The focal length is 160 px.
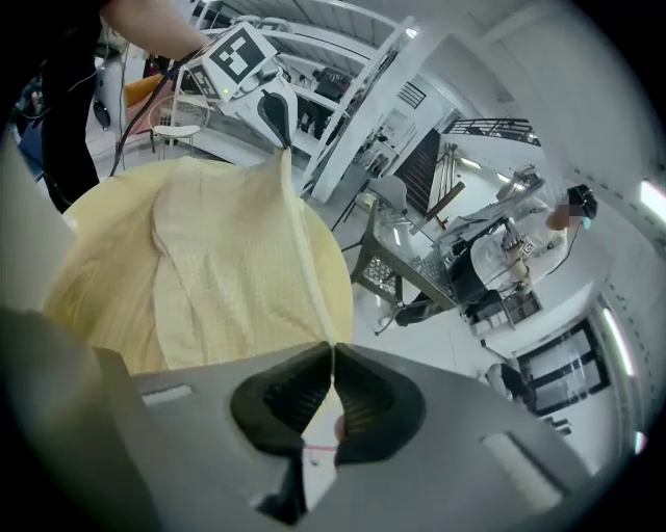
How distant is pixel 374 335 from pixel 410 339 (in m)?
0.486

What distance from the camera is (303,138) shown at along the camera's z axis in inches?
51.21

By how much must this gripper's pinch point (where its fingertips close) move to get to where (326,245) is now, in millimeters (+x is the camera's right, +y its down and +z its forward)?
(-10, -95, 223)

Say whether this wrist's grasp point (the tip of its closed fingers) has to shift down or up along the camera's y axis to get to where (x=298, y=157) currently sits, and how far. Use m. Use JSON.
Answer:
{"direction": "up", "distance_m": 1.652}

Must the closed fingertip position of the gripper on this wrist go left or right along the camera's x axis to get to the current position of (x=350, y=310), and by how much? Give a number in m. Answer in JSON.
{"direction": "right", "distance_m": 0.034}

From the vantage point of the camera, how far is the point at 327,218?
6.133 feet

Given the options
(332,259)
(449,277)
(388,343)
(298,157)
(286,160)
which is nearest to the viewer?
(286,160)

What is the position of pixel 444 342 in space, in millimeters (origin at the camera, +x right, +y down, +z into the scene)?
(1396, 973, 1616)

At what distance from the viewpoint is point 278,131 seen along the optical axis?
207 mm

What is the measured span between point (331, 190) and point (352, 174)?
1649 millimetres

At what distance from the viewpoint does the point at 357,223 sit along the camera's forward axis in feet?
6.959

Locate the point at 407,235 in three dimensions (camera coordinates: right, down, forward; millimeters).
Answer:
(427, -176, 855)

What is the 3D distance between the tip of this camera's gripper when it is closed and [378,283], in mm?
960

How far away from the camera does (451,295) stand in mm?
712

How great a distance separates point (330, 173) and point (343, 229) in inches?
27.81

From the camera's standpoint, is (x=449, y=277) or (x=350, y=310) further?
(x=449, y=277)

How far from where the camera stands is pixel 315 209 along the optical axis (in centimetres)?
186.0

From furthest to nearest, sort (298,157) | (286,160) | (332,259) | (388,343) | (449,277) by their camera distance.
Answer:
(298,157)
(388,343)
(449,277)
(332,259)
(286,160)

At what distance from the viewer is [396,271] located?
650 mm

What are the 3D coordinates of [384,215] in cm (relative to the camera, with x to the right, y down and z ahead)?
(28.5, -28.2, 83.8)

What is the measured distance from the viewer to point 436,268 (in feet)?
2.643

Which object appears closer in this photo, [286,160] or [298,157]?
[286,160]

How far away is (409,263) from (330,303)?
51.5cm

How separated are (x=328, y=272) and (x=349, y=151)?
70.40 inches

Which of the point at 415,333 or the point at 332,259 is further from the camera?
the point at 415,333

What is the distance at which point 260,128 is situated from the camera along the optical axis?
18.0 cm

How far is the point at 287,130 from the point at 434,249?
3.677ft
